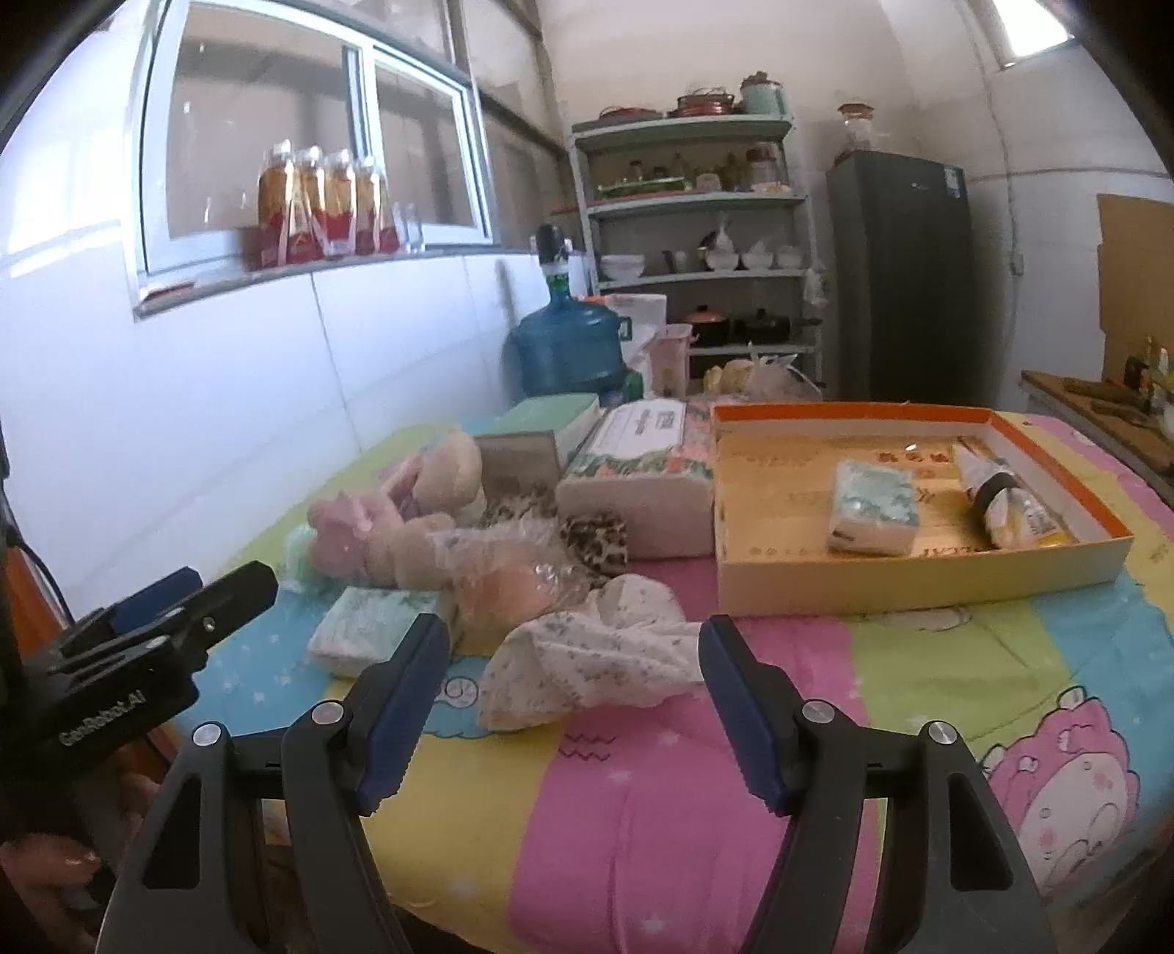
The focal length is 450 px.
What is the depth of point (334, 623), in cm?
20.9
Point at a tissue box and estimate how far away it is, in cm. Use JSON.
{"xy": [646, 465], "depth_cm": 23.6}
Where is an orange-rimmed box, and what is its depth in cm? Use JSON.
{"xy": [776, 461], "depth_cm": 33.4}
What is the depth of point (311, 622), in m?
0.253
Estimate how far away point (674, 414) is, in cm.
29.5
